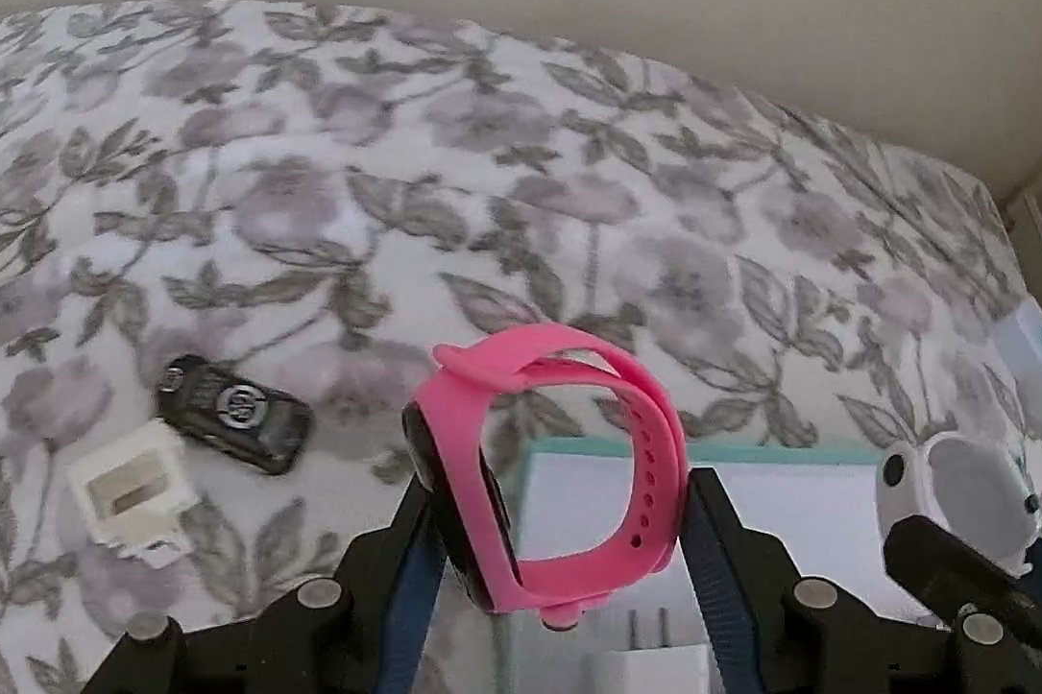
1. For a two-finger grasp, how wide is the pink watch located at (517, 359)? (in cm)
4.8 cm.
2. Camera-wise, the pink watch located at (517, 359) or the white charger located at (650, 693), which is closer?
The pink watch.
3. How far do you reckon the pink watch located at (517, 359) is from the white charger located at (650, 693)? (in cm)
15.5 cm.
